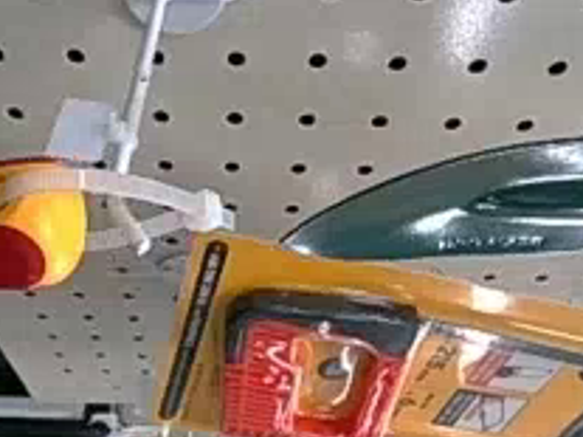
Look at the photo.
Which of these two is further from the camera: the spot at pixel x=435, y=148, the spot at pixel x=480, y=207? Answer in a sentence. Between the spot at pixel x=435, y=148 and the spot at pixel x=480, y=207, the more distant from the lens is the spot at pixel x=435, y=148.
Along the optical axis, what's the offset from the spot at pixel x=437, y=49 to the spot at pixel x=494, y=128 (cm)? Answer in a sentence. Seen from the camera, the spot at pixel x=494, y=128 lies further off than the spot at pixel x=437, y=49 by about 3.4cm.
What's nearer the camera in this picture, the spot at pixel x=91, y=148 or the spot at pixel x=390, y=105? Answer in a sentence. In the comparison between the spot at pixel x=91, y=148 and the spot at pixel x=390, y=105, the closer to the camera is the spot at pixel x=91, y=148.
